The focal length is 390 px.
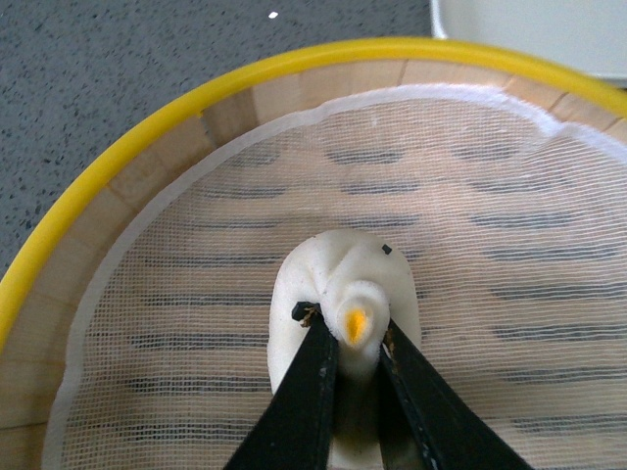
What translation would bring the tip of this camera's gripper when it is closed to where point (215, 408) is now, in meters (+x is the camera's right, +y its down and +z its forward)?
(-0.038, 0.028, 0.013)

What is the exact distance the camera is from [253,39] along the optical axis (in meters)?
0.207

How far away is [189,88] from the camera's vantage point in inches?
7.71

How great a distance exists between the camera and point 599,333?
0.121 metres

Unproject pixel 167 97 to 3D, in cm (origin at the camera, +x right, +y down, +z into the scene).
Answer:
(-7.3, -7.2, 19.5)

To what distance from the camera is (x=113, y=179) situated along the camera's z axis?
4.38 inches

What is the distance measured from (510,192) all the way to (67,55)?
23.2 centimetres

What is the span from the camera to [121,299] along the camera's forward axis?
0.119 metres

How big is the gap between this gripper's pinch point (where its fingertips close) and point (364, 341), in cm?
2.4

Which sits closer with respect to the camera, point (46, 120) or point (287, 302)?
point (287, 302)

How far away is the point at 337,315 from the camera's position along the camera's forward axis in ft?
0.258

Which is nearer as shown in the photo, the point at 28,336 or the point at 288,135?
the point at 28,336

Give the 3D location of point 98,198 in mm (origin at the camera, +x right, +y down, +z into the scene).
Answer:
(-60, -12, 109)

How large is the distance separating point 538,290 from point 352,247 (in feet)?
0.247

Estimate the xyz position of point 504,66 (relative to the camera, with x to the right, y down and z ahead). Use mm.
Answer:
(59, -54, 120)

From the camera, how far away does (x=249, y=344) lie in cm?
12.2

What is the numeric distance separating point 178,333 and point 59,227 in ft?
0.149

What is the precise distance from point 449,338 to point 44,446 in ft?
0.380

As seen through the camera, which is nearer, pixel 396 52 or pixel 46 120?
pixel 396 52

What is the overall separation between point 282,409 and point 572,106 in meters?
0.123

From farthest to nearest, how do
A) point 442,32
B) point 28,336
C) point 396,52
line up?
1. point 442,32
2. point 396,52
3. point 28,336

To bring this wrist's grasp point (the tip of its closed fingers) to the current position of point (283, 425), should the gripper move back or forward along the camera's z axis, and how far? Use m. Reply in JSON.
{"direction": "back", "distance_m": 0.040}

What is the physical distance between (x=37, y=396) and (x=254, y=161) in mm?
93

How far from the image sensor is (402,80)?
12.9 centimetres

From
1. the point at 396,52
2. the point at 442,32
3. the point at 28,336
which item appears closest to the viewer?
the point at 28,336

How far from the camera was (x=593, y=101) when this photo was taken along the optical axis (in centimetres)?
11.6

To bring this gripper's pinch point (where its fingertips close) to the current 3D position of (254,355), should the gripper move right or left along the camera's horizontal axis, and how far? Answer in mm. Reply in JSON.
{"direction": "left", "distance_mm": 27}
